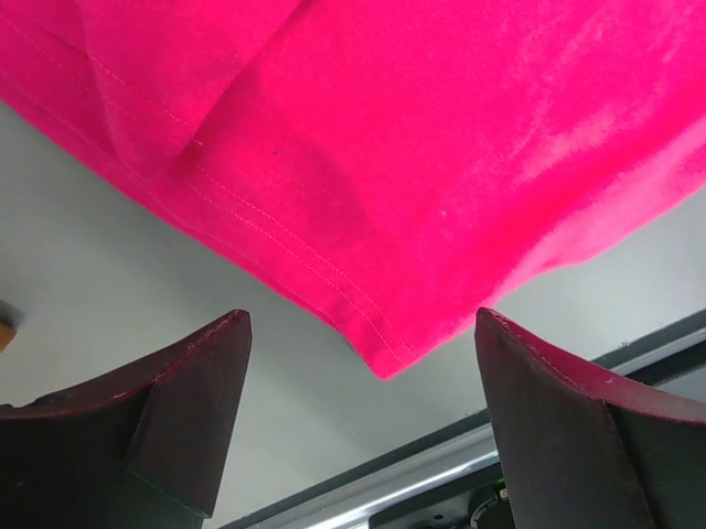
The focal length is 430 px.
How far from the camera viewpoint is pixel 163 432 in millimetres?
86

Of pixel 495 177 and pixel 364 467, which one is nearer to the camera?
pixel 495 177

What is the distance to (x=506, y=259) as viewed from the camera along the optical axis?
0.563 ft

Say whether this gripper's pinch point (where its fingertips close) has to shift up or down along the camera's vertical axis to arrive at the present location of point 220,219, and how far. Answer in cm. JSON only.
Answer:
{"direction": "up", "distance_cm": 3.6}

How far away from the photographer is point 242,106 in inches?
5.49

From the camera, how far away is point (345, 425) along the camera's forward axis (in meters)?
0.239

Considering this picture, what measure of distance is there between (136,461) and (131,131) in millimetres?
94

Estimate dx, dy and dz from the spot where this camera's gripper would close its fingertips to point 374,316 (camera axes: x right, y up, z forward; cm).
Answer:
(0.6, -0.3, 4.0)

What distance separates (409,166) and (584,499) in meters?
0.112

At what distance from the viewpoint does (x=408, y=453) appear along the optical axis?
0.256m

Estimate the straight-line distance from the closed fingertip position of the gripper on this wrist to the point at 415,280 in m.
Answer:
0.041

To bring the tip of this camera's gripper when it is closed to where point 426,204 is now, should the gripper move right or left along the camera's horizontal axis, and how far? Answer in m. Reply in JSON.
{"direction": "right", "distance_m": 0.025}

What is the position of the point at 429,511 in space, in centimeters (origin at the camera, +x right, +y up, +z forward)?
(4.6, -16.1, 27.9)

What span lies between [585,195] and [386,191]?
0.235 feet

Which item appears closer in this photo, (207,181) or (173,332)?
(207,181)

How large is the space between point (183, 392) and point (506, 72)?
13.2 cm

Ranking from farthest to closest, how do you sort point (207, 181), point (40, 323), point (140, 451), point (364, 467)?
point (364, 467)
point (40, 323)
point (207, 181)
point (140, 451)

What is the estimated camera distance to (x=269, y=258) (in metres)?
0.172

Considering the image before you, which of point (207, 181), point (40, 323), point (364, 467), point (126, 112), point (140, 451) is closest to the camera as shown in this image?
point (140, 451)

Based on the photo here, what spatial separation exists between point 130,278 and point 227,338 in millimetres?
81

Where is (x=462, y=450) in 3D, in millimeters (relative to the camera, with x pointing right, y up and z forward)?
(62, -111, 256)

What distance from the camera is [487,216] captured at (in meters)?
0.168

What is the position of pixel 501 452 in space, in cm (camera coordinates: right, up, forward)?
(4.0, -5.3, 12.0)

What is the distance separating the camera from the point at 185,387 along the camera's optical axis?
9.6 centimetres

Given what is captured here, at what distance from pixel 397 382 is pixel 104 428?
6.67 inches

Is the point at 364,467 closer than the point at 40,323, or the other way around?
the point at 40,323

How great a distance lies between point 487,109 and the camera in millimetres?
144
